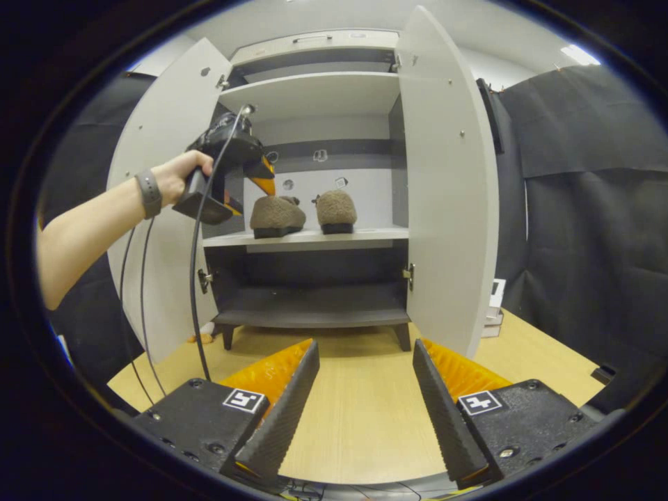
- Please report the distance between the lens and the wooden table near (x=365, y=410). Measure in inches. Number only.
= 10.5
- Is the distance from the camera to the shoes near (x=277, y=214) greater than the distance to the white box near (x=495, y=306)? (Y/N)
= N
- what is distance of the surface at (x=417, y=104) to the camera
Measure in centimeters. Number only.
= 30.3
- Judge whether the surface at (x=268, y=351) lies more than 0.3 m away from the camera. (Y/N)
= Y
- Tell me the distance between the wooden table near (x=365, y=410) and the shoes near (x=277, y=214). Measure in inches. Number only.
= 16.0
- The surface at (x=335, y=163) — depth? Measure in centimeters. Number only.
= 65.2
